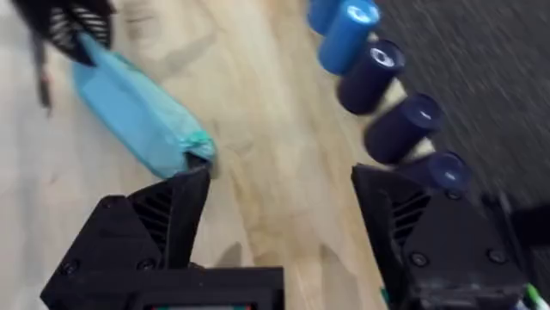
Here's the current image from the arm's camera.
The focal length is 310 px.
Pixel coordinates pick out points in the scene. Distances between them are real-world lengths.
Give an estimate of the distance between the spot at 228,69 and the spot at 498,40. Answer: 202.5 cm
What's the z-distance of the spot at 228,69 from the camera? Answer: 48.8 cm
depth check: the spot at 526,201 beyond the spot at 479,16? (yes/no) Answer: No
From the camera, how far is the spot at 328,204? Answer: 43.1 cm
Tell me the distance between the spot at 328,204 and the spot at 479,16. Answer: 208.2 cm
How far apart are the spot at 251,34 and the spot at 526,201 in real space, point to point? Answer: 162.2 cm
I want the one farther from the camera, the spot at 498,40 or the spot at 251,34. Answer: The spot at 498,40
Depth to the spot at 262,158, please. Answer: 44.2 cm
